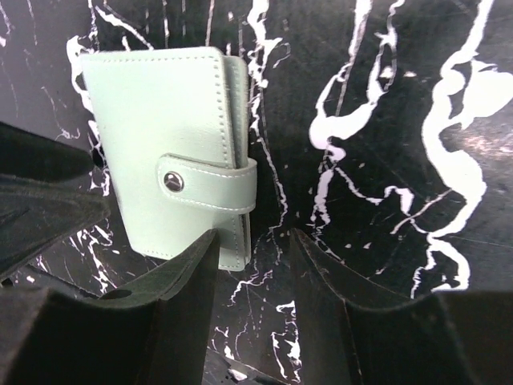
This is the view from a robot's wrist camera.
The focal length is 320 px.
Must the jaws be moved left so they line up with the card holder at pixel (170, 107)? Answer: Yes.
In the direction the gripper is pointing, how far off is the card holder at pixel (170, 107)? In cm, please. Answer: 2.7
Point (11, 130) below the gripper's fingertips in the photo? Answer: No.
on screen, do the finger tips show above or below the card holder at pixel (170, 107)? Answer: Below.
